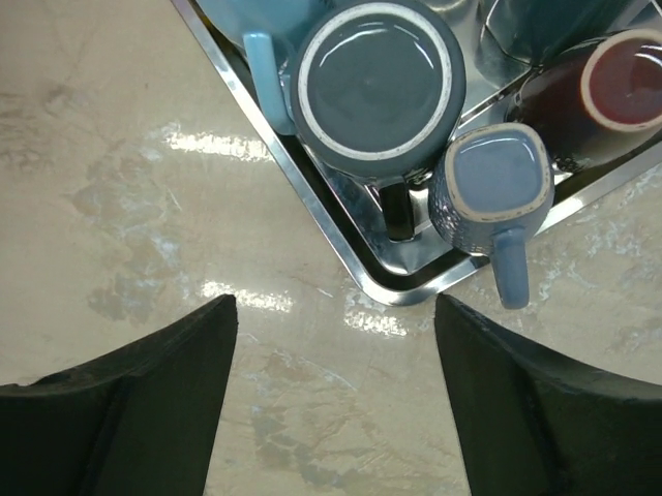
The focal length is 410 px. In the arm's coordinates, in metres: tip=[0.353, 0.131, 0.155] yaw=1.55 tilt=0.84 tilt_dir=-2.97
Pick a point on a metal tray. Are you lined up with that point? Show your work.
Metal tray: pixel (403, 273)
Spot straight below the gripper: (377, 268)
Error right in the image ~ 0.017 m
Error up in the image ~ -0.003 m
Image right, in the arm's axes = (cos(yaw), sin(yaw)) = (cos(1.55), sin(1.55)) = (0.021, 1.000)
Image up, in the arm's axes = (-sin(yaw), cos(yaw)) = (-1.000, 0.021)
Move = error right * image right + error up * image up = 0.017 * (0.021, 1.000) + (-0.003) * (-1.000, 0.021) = (0.003, 0.017) m
New position = tip + move = (0.353, 0.131) + (0.003, 0.017) = (0.356, 0.148) m
Length of the move = sqrt(0.003**2 + 0.017**2) = 0.017 m
Lined up (within 0.02 m)? 0.017 < 0.02, so yes
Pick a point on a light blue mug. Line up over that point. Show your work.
Light blue mug: pixel (267, 30)
Spot straight below the gripper: (377, 268)
Error right in the image ~ -0.045 m
Error up in the image ~ 0.123 m
Image right, in the arm's axes = (cos(yaw), sin(yaw)) = (cos(1.55), sin(1.55)) = (0.021, 1.000)
Image up, in the arm's axes = (-sin(yaw), cos(yaw)) = (-1.000, 0.021)
Move = error right * image right + error up * image up = -0.045 * (0.021, 1.000) + 0.123 * (-1.000, 0.021) = (-0.124, -0.042) m
New position = tip + move = (0.353, 0.131) + (-0.124, -0.042) = (0.229, 0.089) m
Length of the move = sqrt((-0.124)**2 + (-0.042)**2) = 0.131 m
Lined up to begin with (within 0.02 m)? 0.131 >= 0.02, so no
